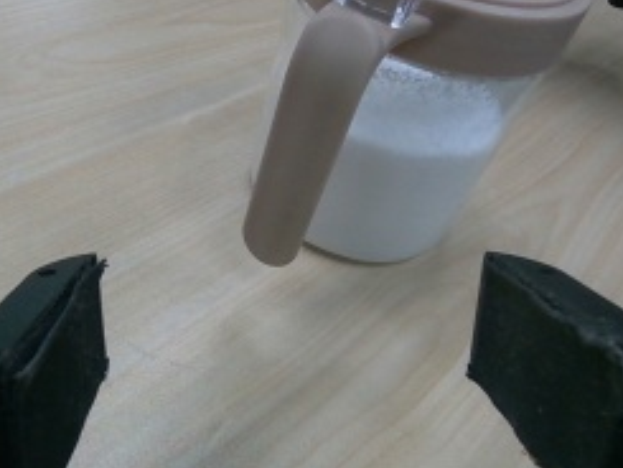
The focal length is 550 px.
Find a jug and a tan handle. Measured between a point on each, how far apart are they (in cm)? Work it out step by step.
Jug: at (428, 29), depth: about 12.8 cm
Tan handle: at (347, 44), depth: about 11.6 cm
Gap across the image: about 2.3 cm
Depth gap = 12.8 - 11.6 = 1.2 cm
Total distance = sqrt(gap across the image^2 + depth gap^2) = sqrt(2.3^2 + 1.2^2) = 2.6 cm
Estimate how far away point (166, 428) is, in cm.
14.1
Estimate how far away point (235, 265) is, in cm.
18.3
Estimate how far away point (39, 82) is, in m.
0.23
